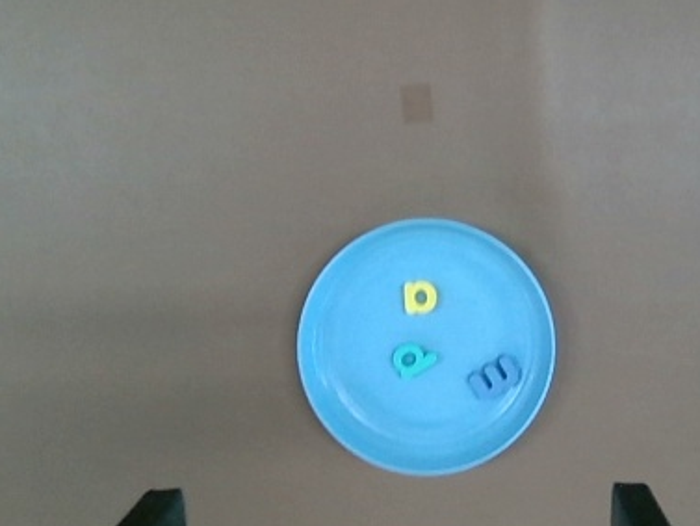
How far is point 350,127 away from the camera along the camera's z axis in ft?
1.861

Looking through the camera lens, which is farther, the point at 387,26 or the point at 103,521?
the point at 103,521

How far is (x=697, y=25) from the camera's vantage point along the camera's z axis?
1.721 ft

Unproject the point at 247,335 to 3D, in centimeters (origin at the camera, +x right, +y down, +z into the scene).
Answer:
(-7.9, 5.7, 59.4)

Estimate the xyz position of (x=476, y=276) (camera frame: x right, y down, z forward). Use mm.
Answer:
(100, 10, 562)

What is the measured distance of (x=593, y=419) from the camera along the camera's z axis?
0.565m

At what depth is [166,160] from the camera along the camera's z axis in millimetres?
588

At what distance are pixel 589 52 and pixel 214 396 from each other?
1.327 ft

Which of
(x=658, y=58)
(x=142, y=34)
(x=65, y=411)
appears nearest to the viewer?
(x=658, y=58)

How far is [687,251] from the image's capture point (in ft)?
1.780

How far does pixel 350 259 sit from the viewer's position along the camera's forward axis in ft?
1.836

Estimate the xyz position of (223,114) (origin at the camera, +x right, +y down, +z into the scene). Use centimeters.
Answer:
(-9.8, -11.7, 57.9)

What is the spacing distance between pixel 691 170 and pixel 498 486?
0.975 feet

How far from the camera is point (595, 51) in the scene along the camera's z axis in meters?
0.537

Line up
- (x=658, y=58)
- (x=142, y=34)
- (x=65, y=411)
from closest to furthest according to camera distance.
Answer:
1. (x=658, y=58)
2. (x=142, y=34)
3. (x=65, y=411)

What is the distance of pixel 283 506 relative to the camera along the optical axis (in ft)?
1.981

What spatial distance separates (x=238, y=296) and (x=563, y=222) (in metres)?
0.265

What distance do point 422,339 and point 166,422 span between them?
21.8cm

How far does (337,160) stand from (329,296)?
4.19 inches

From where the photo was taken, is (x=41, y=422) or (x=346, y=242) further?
(x=41, y=422)

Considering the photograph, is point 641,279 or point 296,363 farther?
point 296,363

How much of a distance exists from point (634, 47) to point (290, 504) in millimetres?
457

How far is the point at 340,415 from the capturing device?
0.577 metres
